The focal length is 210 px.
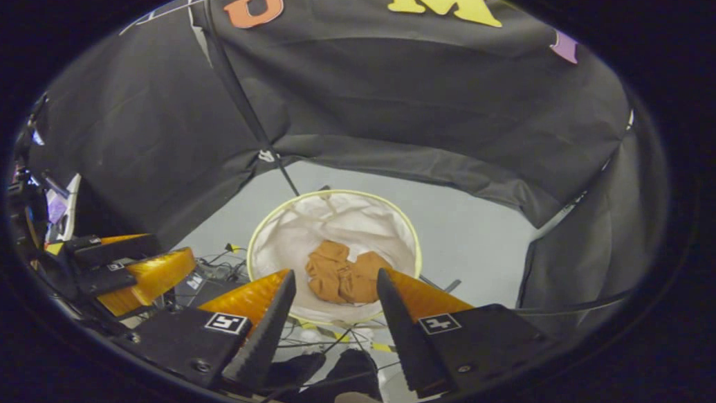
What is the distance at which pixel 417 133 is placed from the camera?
82.0 cm

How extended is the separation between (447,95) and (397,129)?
0.979 feet

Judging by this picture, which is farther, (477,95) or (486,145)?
(486,145)

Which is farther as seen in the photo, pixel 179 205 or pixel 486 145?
pixel 179 205

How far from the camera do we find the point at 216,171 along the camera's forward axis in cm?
95.5

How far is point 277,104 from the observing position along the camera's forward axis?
79.1 centimetres

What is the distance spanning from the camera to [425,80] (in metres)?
0.565

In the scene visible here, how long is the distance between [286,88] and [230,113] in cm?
26.5

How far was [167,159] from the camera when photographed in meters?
0.695

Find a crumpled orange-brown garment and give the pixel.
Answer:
(343,278)

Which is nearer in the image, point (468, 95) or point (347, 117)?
point (468, 95)

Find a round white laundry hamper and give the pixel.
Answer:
[279,239]

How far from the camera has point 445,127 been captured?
73.0cm

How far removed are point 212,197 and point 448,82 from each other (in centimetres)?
141.2

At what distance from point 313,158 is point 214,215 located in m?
0.780

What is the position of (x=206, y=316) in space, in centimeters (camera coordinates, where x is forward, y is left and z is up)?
(6.4, 7.2, -6.4)

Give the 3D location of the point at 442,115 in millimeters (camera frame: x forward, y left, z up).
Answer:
(678, -330, 372)

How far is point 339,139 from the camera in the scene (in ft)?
3.140

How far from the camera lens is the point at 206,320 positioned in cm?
6.1
